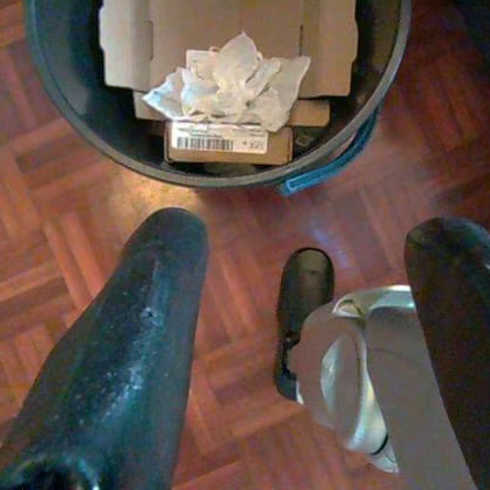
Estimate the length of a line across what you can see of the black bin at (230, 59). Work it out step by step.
Real size ~ 28.9 cm
Opposite edges: (34, 59), (400, 59)
Size in pixels = 400 - 34 = 366 px
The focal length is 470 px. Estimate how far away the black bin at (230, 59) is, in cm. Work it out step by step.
Distance = focal length * real size / size in pixels = 470 * 28.9 / 366 = 37.1 cm
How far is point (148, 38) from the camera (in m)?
0.47
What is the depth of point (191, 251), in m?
0.08
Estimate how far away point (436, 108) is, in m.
0.65
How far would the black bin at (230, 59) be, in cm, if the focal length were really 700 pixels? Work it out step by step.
Distance = focal length * real size / size in pixels = 700 * 28.9 / 366 = 55.3 cm
